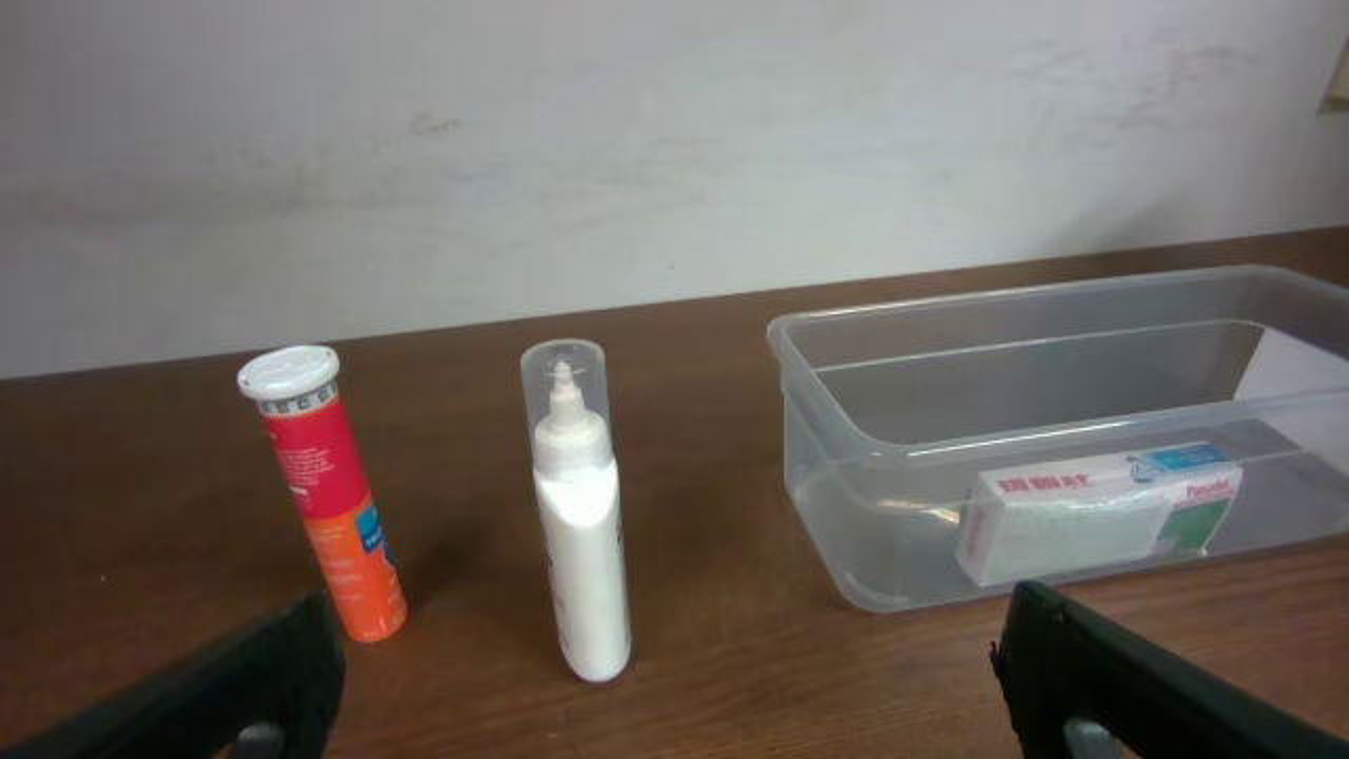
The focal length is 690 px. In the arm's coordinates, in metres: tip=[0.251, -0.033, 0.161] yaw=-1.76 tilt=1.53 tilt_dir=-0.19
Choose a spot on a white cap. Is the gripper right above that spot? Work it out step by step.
White cap: pixel (287, 372)
Spot straight below the gripper: below the image
Gap right in the image ~ -0.143 m
Gap up in the image ~ 0.154 m
Image right, in the arm's axes = (cos(yaw), sin(yaw)) = (cos(-1.76), sin(-1.76)) = (-0.188, -0.982)
Image up, in the arm's axes = (-sin(yaw), cos(yaw)) = (0.982, -0.188)
Move = gap right * image right + gap up * image up = -0.143 * (-0.188, -0.982) + 0.154 * (0.982, -0.188) = (0.178, 0.111) m
Target = tip + move = (0.251, -0.033) + (0.178, 0.111) = (0.429, 0.078) m
Length of the move = sqrt(0.178**2 + 0.111**2) = 0.210 m
Lined up (within 0.02 m)? 0.210 >= 0.02, so no
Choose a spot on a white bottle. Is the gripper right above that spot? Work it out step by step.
White bottle: pixel (574, 452)
Spot straight below the gripper: below the image
Gap right in the image ~ -0.036 m
Gap up in the image ~ 0.131 m
Image right, in the arm's axes = (cos(yaw), sin(yaw)) = (cos(-1.76), sin(-1.76)) = (-0.188, -0.982)
Image up, in the arm's axes = (-sin(yaw), cos(yaw)) = (0.982, -0.188)
Move = gap right * image right + gap up * image up = -0.036 * (-0.188, -0.982) + 0.131 * (0.982, -0.188) = (0.135, 0.011) m
Target = tip + move = (0.251, -0.033) + (0.135, 0.011) = (0.386, -0.022) m
Length of the move = sqrt(0.135**2 + 0.011**2) = 0.135 m
Lined up (within 0.02 m)? 0.135 >= 0.02, so no
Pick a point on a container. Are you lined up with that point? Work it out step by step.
Container: pixel (949, 388)
Spot straight below the gripper: below the image
Gap right in the image ~ 0.158 m
Gap up in the image ~ 0.282 m
Image right, in the arm's axes = (cos(yaw), sin(yaw)) = (cos(-1.76), sin(-1.76)) = (-0.188, -0.982)
Image up, in the arm's axes = (-sin(yaw), cos(yaw)) = (0.982, -0.188)
Move = gap right * image right + gap up * image up = 0.158 * (-0.188, -0.982) + 0.282 * (0.982, -0.188) = (0.247, -0.208) m
Target = tip + move = (0.251, -0.033) + (0.247, -0.208) = (0.498, -0.241) m
Length of the move = sqrt(0.247**2 + (-0.208)**2) = 0.323 m
Lined up (within 0.02 m)? 0.323 >= 0.02, so no
